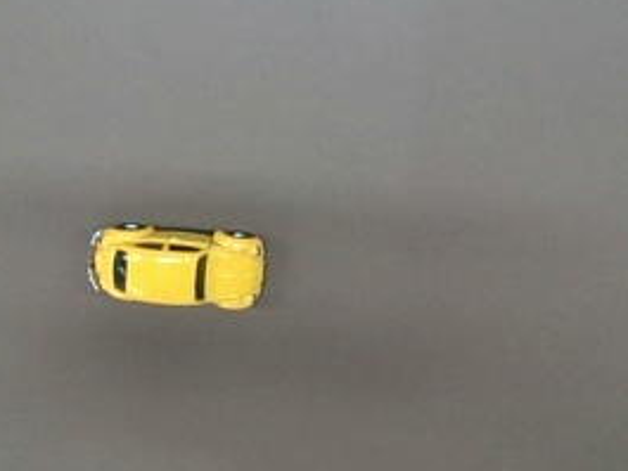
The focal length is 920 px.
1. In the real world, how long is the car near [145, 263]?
0.108 m
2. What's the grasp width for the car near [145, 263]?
0.048 m
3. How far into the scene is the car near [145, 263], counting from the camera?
0.557 m
